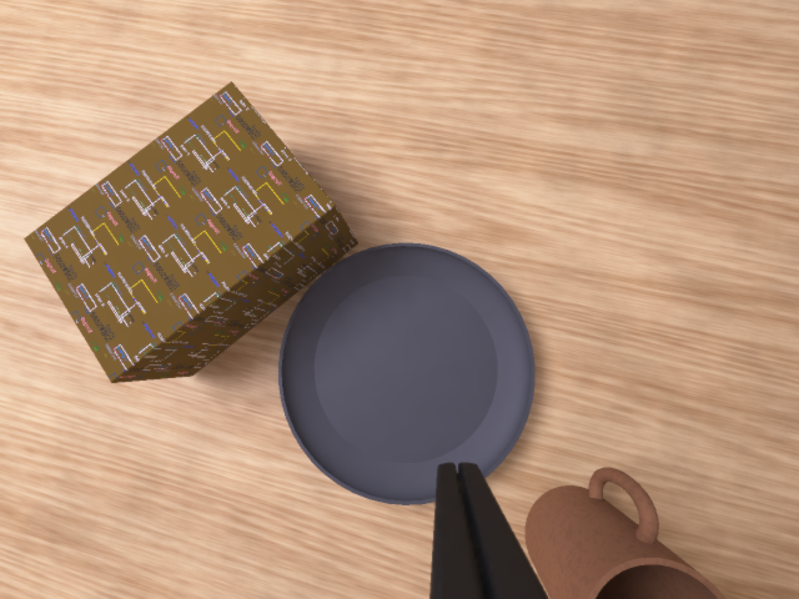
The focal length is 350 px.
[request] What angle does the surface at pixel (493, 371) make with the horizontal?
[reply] about 3 degrees
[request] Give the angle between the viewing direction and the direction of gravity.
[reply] about 10 degrees
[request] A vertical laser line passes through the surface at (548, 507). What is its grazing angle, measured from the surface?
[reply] about 1 degree
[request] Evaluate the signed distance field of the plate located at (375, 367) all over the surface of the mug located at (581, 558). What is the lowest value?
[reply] about 0.048 m
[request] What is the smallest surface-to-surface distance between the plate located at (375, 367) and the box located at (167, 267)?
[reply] about 0.009 m
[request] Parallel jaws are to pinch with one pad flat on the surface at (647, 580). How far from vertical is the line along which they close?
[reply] about 90 degrees
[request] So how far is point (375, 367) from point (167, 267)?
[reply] about 0.187 m
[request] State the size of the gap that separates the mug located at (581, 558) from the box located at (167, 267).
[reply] about 0.280 m
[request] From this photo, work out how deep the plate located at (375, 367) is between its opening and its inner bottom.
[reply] about 0.016 m
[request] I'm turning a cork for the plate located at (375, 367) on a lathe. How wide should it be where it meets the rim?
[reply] about 0.222 m
